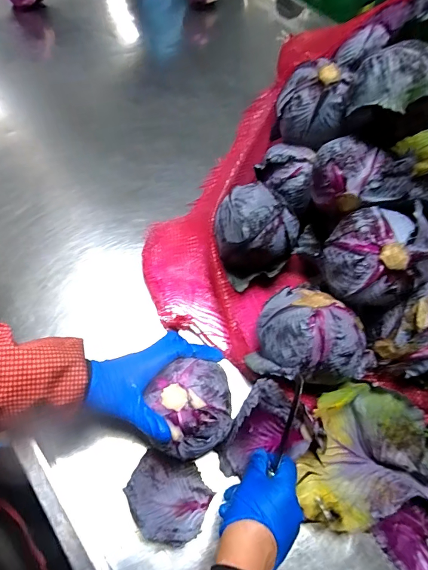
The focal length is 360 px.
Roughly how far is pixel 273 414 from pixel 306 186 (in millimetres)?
332

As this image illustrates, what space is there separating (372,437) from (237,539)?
0.688 ft

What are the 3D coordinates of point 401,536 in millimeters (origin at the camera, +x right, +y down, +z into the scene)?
(217, 291, 414)

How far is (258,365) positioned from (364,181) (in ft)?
0.873

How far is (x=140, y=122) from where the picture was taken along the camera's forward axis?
759 mm

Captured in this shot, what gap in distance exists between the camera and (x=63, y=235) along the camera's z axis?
60.3cm

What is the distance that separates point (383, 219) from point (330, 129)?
0.181 metres

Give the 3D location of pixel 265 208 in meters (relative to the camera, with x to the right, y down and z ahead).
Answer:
(0.070, -0.104, 0.489)

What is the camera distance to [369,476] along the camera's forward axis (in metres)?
0.431

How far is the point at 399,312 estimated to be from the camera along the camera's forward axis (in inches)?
18.08

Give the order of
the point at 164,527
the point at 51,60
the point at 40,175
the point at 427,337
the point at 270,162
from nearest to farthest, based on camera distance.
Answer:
1. the point at 164,527
2. the point at 427,337
3. the point at 270,162
4. the point at 40,175
5. the point at 51,60

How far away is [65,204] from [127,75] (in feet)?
1.605

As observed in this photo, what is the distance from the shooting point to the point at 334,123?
517 millimetres

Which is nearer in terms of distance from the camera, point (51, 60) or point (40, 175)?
point (40, 175)

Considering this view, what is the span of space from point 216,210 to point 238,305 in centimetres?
14.7

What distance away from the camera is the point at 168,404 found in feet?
1.243

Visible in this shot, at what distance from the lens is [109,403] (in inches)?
14.88

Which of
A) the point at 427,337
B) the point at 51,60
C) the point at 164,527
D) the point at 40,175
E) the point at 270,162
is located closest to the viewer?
the point at 164,527

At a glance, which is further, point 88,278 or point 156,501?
point 88,278

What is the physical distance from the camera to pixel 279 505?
0.357 m

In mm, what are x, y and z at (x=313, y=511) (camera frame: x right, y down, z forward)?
(109, 248, 392)

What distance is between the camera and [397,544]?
0.410 metres

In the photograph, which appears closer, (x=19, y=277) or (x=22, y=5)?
(x=19, y=277)
